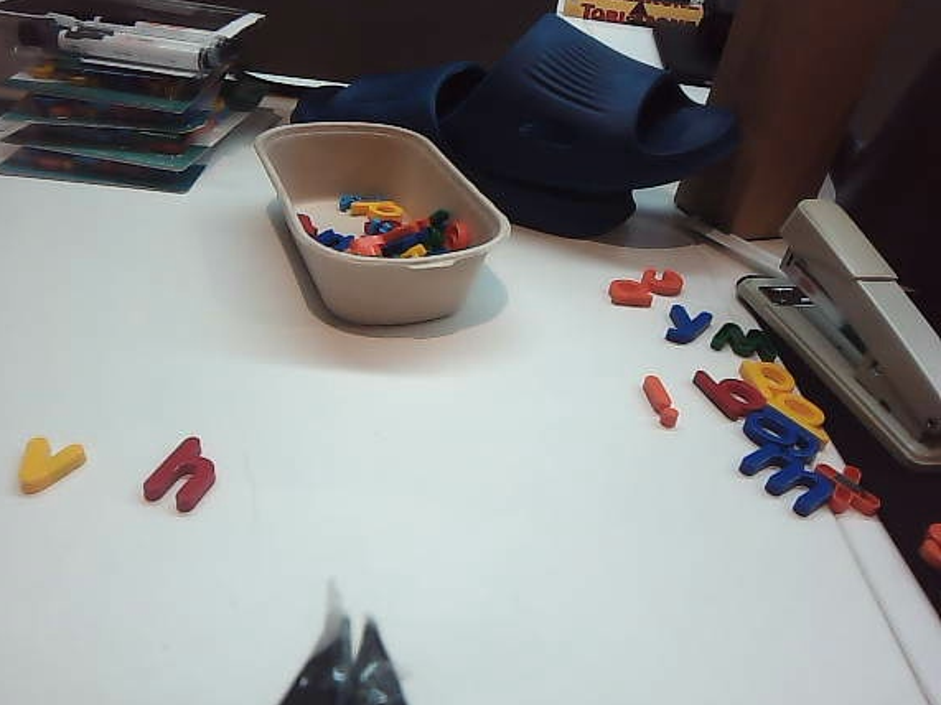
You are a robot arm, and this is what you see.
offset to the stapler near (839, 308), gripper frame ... Right: 9 inches / down: 4 inches / forward: 11 inches.
